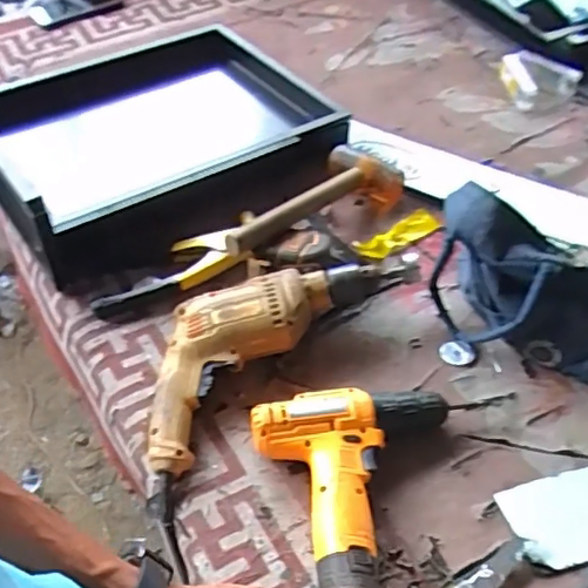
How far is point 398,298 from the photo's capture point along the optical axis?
2.553ft

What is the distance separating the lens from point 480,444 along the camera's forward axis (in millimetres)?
647

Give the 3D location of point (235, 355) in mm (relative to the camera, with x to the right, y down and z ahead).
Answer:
(-62, 66, 677)

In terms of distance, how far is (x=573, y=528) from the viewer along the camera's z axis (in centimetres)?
58.4

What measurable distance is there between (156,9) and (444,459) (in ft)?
3.55

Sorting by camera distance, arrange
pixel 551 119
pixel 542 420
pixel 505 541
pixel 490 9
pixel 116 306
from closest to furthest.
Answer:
pixel 505 541
pixel 542 420
pixel 116 306
pixel 551 119
pixel 490 9

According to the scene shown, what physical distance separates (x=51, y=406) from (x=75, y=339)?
2.897 feet

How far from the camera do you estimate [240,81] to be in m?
1.05

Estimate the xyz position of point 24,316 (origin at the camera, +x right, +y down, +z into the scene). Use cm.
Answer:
(-75.5, 6.5, 177.5)

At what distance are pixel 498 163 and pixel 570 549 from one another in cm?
55.6

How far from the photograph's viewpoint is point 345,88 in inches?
43.72

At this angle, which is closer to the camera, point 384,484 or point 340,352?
point 384,484

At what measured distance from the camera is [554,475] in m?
0.62

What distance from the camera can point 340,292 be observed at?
72.1 cm

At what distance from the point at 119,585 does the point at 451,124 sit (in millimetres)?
815

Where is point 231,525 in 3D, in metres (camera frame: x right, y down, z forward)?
(-0.058, 0.215, 0.584)

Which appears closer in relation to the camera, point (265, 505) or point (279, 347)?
point (265, 505)

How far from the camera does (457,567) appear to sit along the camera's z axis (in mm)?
564

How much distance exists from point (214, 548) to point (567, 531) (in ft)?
1.04

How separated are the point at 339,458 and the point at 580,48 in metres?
0.82

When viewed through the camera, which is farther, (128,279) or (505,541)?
(128,279)

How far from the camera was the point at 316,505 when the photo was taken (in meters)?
0.56

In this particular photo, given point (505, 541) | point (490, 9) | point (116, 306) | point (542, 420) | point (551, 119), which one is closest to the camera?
point (505, 541)
